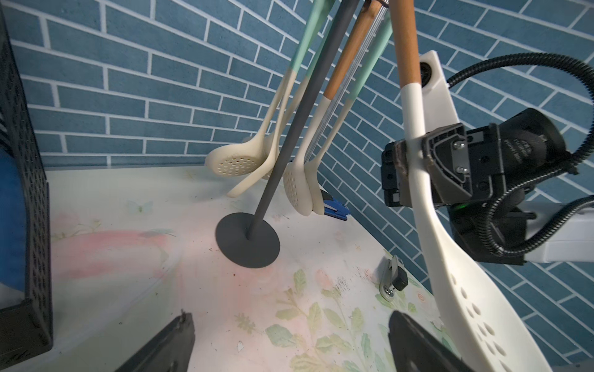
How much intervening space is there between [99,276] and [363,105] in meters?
0.765

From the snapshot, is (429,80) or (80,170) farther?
(80,170)

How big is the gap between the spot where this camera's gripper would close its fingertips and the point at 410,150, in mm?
135

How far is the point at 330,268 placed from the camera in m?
0.488

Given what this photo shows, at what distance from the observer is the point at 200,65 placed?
427 mm

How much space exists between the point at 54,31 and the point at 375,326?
2.289ft

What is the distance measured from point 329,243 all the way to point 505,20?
0.625m

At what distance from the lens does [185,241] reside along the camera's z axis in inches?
14.73

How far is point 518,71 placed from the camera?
1.548 ft

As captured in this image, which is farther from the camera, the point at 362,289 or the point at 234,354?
the point at 362,289

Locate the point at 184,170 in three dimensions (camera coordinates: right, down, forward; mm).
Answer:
(-256, -65, 505)

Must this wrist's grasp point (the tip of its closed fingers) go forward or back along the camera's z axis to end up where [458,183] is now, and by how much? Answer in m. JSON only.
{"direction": "forward", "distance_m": 0.063}

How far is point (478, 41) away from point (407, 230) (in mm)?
489

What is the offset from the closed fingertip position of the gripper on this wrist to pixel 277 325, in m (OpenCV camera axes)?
(-0.022, 0.143, 0.246)

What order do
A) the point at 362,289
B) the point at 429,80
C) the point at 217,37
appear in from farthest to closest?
1. the point at 362,289
2. the point at 217,37
3. the point at 429,80

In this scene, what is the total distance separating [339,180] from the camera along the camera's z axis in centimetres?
80.8

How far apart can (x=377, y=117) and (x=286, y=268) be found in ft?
1.771

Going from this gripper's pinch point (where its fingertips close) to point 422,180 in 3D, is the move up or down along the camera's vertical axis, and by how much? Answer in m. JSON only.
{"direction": "up", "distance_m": 0.063}

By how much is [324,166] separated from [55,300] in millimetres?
765

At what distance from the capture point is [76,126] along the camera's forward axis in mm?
368

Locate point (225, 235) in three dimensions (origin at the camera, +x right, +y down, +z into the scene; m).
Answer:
(-0.131, 0.068, 0.418)

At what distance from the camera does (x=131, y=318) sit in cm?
26.4

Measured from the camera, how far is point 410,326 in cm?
8.0

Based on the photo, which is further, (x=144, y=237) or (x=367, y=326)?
(x=367, y=326)

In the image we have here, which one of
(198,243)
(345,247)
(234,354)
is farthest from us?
(345,247)

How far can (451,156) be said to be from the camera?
6.36 inches

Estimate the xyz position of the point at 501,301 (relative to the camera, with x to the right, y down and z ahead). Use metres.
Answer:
(0.154, 0.069, 0.150)
